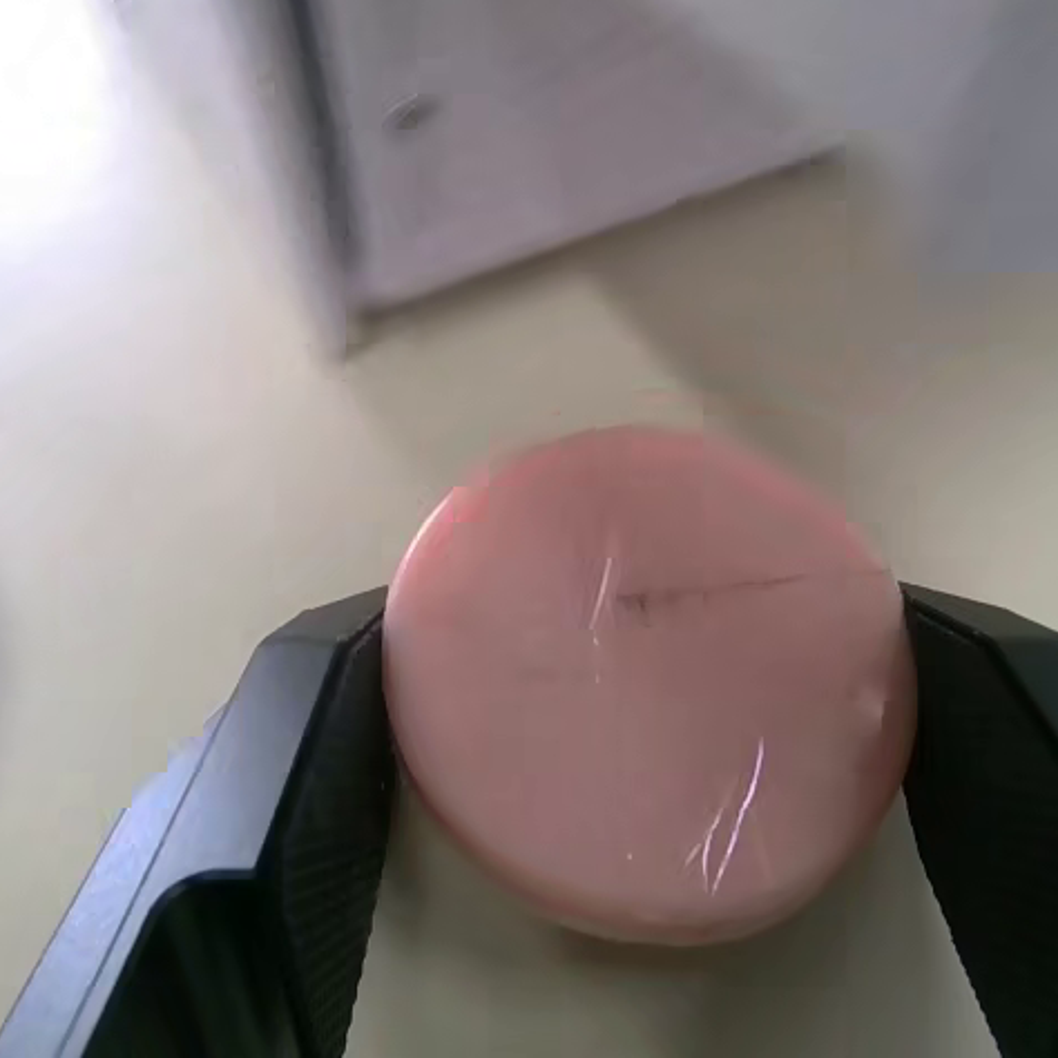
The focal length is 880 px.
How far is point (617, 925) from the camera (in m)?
0.079
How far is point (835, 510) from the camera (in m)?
0.096
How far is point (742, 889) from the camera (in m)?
0.078
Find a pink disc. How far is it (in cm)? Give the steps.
Location: (652, 695)
Edges: (426, 522), (869, 835)
Span in pixels = √((869 - 426)² + (835 - 522)²) = 542 px
Real span ≈ 5.4 cm
Distance = focal length × real span / span in pixels = 880 × 5.4 / 542 = 8.8 cm
